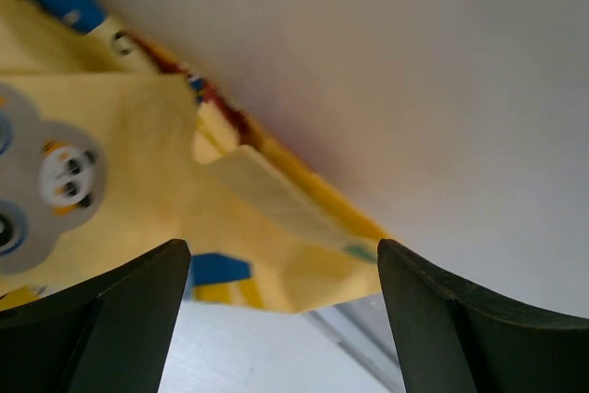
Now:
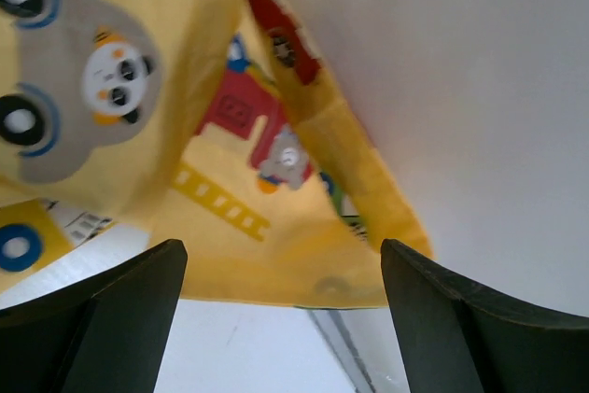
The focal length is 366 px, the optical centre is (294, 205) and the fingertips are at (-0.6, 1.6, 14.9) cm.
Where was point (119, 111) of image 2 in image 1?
[74, 200]
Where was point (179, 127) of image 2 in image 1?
[132, 199]
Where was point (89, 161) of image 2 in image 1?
[57, 247]
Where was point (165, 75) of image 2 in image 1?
[107, 160]
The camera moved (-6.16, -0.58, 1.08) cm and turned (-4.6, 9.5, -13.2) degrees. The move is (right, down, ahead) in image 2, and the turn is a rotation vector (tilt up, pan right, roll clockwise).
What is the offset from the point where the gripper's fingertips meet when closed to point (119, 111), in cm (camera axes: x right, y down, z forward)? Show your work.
Match in image 1: (74, 200)
Lens distortion: small
Without the rotation = (74, 200) rotated by (4.6, -9.5, 13.2) degrees = (-9, 103)
Disparity in x = -9 - 119 = -128 px
Pixels from centre = -9 - 294 = -303 px
Depth = (focal length * move right - pixels from centre * move ahead) / disparity = (366 * (-6.16) - (-303) * 1.08) / (-128) = (-2254.56 - (-327.24)) / (-128) = -1927.32 / (-128) = 15.1 cm
Right of the camera = (x - centre x) * depth / focal length = (119 - 294) * 15.1 / 366 = -7.2 cm
Down from the camera = (y - centre y) * depth / focal length = (111 - 205) * 15.1 / 366 = -3.9 cm
From the fingertips = (right, down, depth) - fingertips = (-7.2, -3.9, 15.1) - (-0.6, 1.6, 14.9) = (-6.6, -5.5, 0.2) cm
Between the fingers? no
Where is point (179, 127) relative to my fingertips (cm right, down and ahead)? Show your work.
Match in image 1: (132, 199)
Lens distortion: small
Without the rotation = (132, 199) rotated by (4.6, -9.5, 13.2) degrees = (62, 120)
Disparity in x = 62 - 179 = -117 px
Pixels from centre = 62 - 294 = -232 px
Depth = (focal length * move right - pixels from centre * move ahead) / disparity = (366 * (-6.16) - (-232) * 1.08) / (-117) = (-2254.56 - (-250.56)) / (-117) = -2004 / (-117) = 17.1 cm
Right of the camera = (x - centre x) * depth / focal length = (179 - 294) * 17.1 / 366 = -5.4 cm
Down from the camera = (y - centre y) * depth / focal length = (127 - 205) * 17.1 / 366 = -3.6 cm
From the fingertips = (right, down, depth) - fingertips = (-5.4, -3.6, 17.1) - (-0.6, 1.6, 14.9) = (-4.8, -5.2, 2.2) cm
Between the fingers? no
